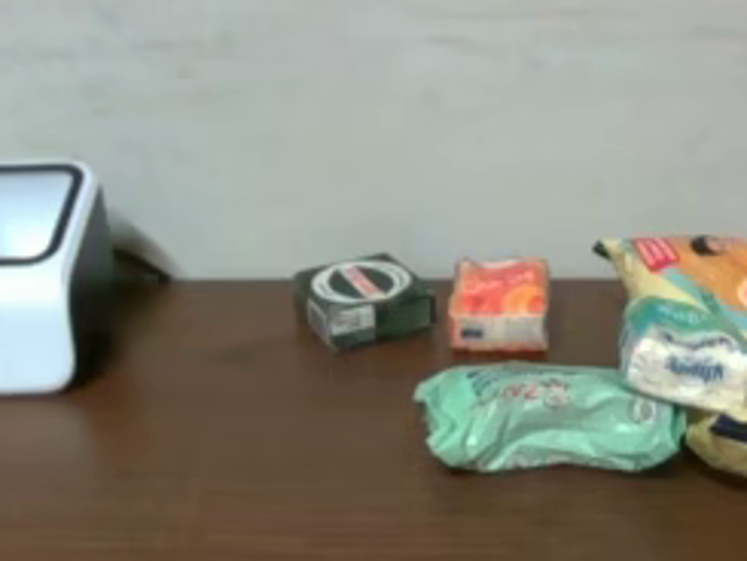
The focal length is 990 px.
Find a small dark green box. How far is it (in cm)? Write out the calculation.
Location: (364, 300)
Edge pixels: (300, 314), (426, 289)
Span in pixels = √((426 - 300)² + (314 - 289)²) = 128 px
Actual span ≈ 6.9 cm
Depth = focal length × actual span / span in pixels = 990 × 6.9 / 128 = 53.4 cm
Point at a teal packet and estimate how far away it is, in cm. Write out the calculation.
Location: (519, 416)
Edge pixels: (425, 417), (681, 417)
Span in pixels = 681 - 425 = 256 px
Actual span ≈ 10.5 cm
Depth = focal length × actual span / span in pixels = 990 × 10.5 / 256 = 40.6 cm
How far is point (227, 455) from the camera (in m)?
0.45
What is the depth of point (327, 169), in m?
0.57
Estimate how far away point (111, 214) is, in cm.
60.2
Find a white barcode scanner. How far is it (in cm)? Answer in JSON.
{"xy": [7, 278], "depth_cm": 47.2}
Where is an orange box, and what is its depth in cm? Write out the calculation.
Location: (501, 300)
Edge pixels: (449, 306), (547, 306)
Span in pixels = 547 - 449 = 98 px
Actual span ≈ 4.9 cm
Depth = focal length × actual span / span in pixels = 990 × 4.9 / 98 = 49.5 cm
